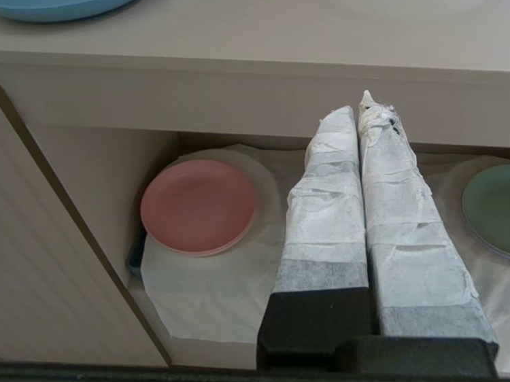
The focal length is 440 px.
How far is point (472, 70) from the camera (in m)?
0.385
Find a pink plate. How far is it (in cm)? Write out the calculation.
Position in the image: (199, 196)
Edges: (144, 192), (251, 221)
Size in the image = √((251 − 144)² + (221 − 192)²) = 111 px
Actual size ≈ 19.3 cm
Depth = focal length × actual size ÷ size in the image = 440 × 19.3 ÷ 111 = 76.5 cm
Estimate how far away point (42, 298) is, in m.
0.756
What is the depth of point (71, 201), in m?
0.577
